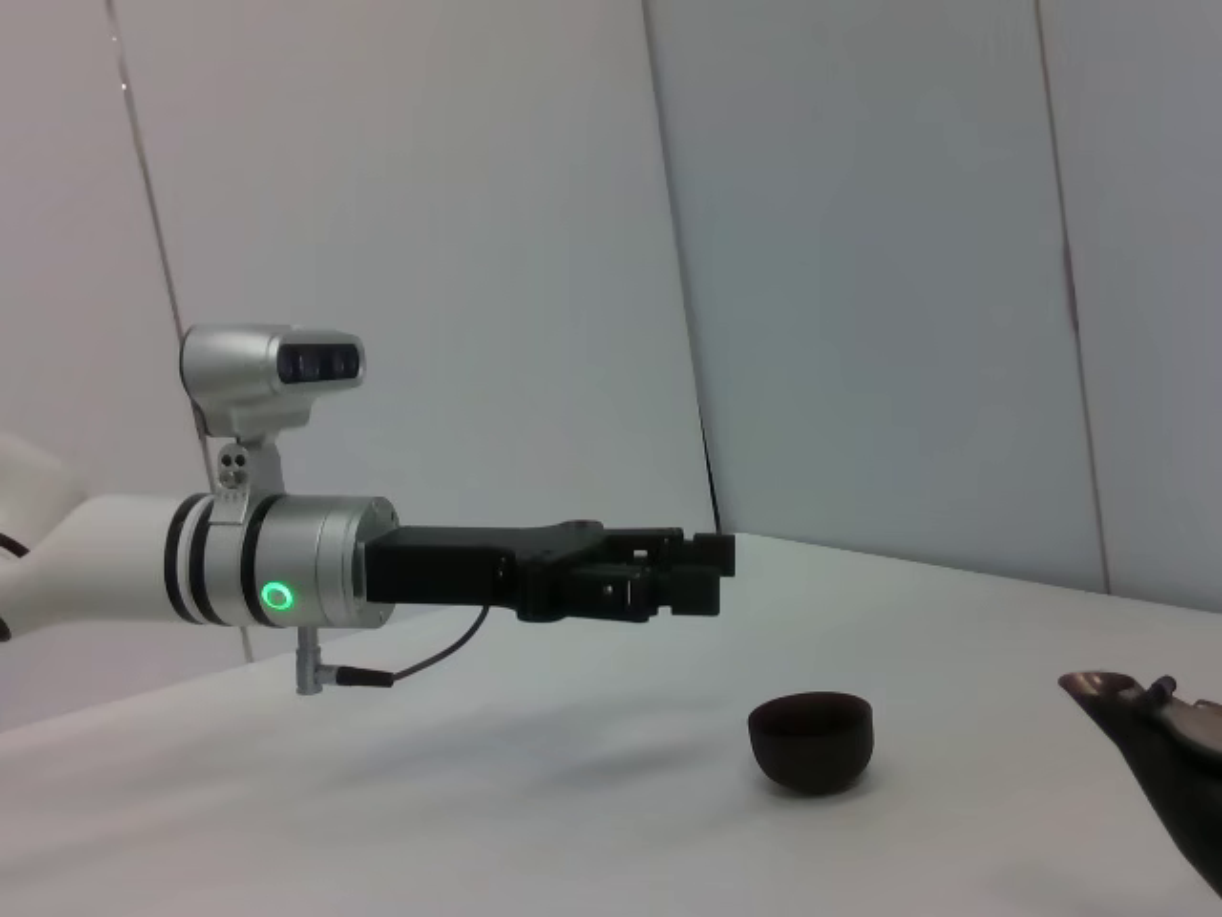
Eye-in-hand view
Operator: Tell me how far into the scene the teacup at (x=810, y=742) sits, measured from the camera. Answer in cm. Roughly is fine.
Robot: 46 centimeters
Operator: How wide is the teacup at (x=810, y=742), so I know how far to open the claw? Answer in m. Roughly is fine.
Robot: 0.05 meters
